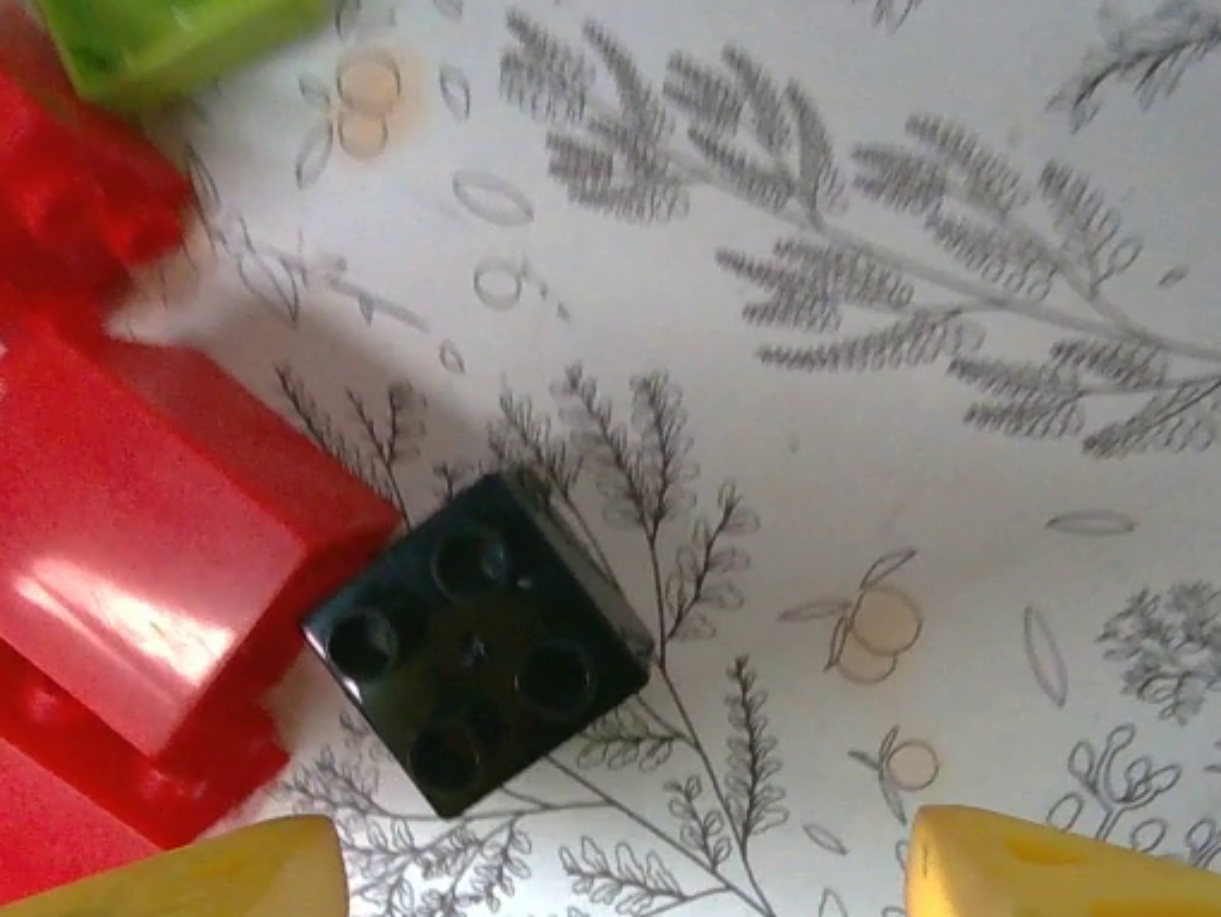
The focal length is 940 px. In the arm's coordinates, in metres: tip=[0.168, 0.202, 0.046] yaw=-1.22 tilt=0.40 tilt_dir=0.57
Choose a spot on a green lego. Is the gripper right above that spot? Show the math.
Green lego: at (154, 10)
Where the gripper would land: (647, 746)
Offset right in the picture ≈ -0.061 m
Offset up in the picture ≈ 0.098 m
Picture right, in the arm's axes = (cos(yaw), sin(yaw)) = (cos(-1.22), sin(-1.22)) = (0.344, -0.939)
Picture up, in the arm's axes = (-sin(yaw), cos(yaw)) = (0.939, 0.344)
Move = offset right × picture right + offset up × picture up = -0.061 × (0.344, -0.939) + 0.098 × (0.939, 0.344) = (0.071, 0.091) m
Target = tip + move = (0.168, 0.202) + (0.071, 0.091) = (0.239, 0.293) m
Distance to move = √(0.071² + 0.091²) = 0.115 m
Lined up (within 0.02 m)? 0.115 ≥ 0.02, so no
